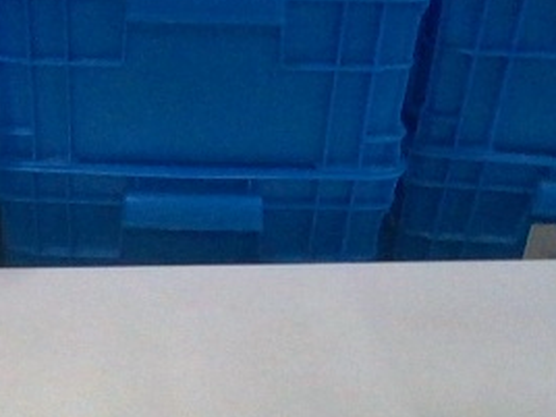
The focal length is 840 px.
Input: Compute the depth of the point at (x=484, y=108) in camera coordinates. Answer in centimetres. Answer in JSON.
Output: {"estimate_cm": 67.3}
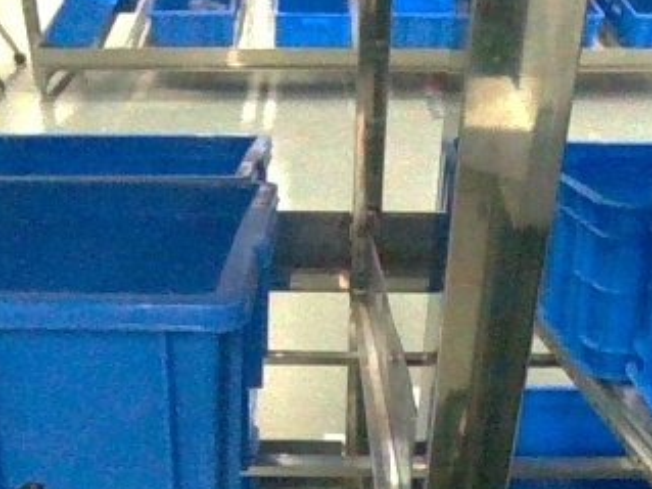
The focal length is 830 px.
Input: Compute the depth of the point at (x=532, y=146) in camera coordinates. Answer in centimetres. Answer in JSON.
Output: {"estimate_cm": 29.0}
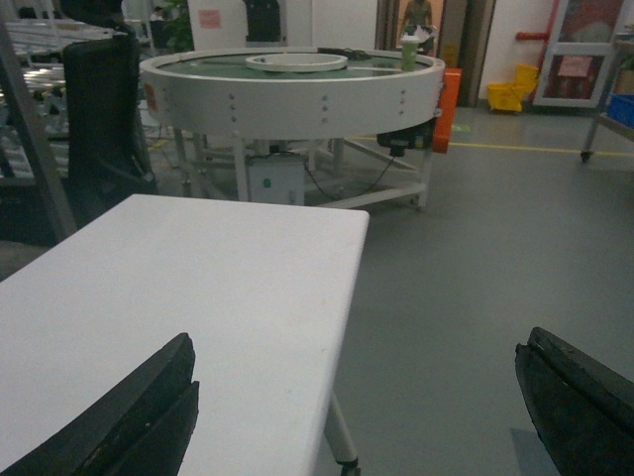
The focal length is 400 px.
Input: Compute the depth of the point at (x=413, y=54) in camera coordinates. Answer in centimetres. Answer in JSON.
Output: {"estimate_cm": 198.6}
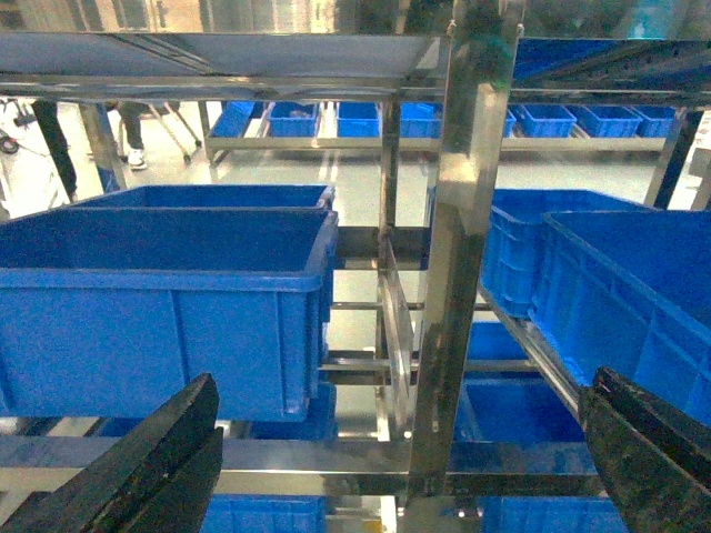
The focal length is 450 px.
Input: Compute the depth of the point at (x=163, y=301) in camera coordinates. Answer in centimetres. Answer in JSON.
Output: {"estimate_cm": 42.8}
